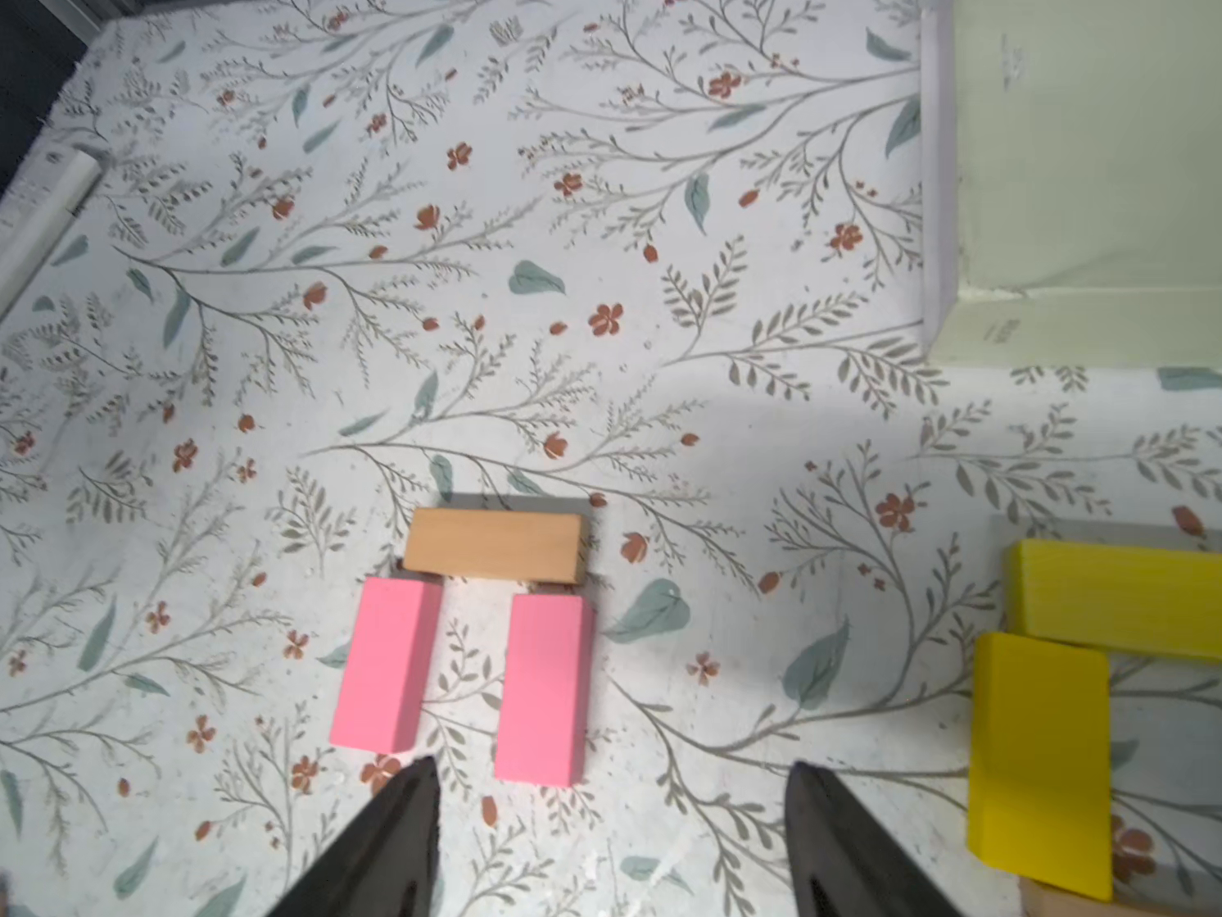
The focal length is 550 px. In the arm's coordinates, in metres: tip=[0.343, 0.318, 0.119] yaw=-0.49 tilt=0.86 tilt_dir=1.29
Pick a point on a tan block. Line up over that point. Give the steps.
Tan block: pixel (491, 544)
Going straight down, the gripper lands at: (695, 756)
Offset right in the picture ≈ -0.076 m
Offset up in the picture ≈ 0.072 m
Picture right, in the arm's axes = (cos(yaw), sin(yaw)) = (cos(-0.49), sin(-0.49)) = (0.882, -0.471)
Picture up, in the arm's axes = (-sin(yaw), cos(yaw)) = (0.471, 0.882)
Move = offset right × picture right + offset up × picture up = -0.076 × (0.882, -0.471) + 0.072 × (0.471, 0.882) = (-0.033, 0.099) m
New position = tip + move = (0.343, 0.318) + (-0.033, 0.099) = (0.310, 0.417) m
Length of the move = √((-0.033)² + 0.099²) = 0.104 m
Lined up already (within 0.02 m)? 0.104 ≥ 0.02, so no
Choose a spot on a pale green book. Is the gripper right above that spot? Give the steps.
Pale green book: pixel (1174, 175)
Going straight down, the gripper lands at: (695, 756)
Offset right in the picture ≈ 0.162 m
Offset up in the picture ≈ 0.158 m
Picture right, in the arm's axes = (cos(yaw), sin(yaw)) = (cos(-0.49), sin(-0.49)) = (0.882, -0.471)
Picture up, in the arm's axes = (-sin(yaw), cos(yaw)) = (0.471, 0.882)
Move = offset right × picture right + offset up × picture up = 0.162 × (0.882, -0.471) + 0.158 × (0.471, 0.882) = (0.217, 0.063) m
New position = tip + move = (0.343, 0.318) + (0.217, 0.063) = (0.560, 0.381) m
Length of the move = √(0.217² + 0.063²) = 0.226 m
Lined up (within 0.02 m)? 0.226 ≥ 0.02, so no
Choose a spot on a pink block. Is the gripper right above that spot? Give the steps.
Pink block: pixel (399, 606)
Going straight down, the gripper lands at: (695, 756)
Offset right in the picture ≈ -0.114 m
Offset up in the picture ≈ 0.050 m
Picture right, in the arm's axes = (cos(yaw), sin(yaw)) = (cos(-0.49), sin(-0.49)) = (0.882, -0.471)
Picture up, in the arm's axes = (-sin(yaw), cos(yaw)) = (0.471, 0.882)
Move = offset right × picture right + offset up × picture up = -0.114 × (0.882, -0.471) + 0.050 × (0.471, 0.882) = (-0.077, 0.098) m
New position = tip + move = (0.343, 0.318) + (-0.077, 0.098) = (0.266, 0.416) m
Length of the move = √((-0.077)² + 0.098²) = 0.125 m
Lined up (within 0.02 m)? 0.125 ≥ 0.02, so no
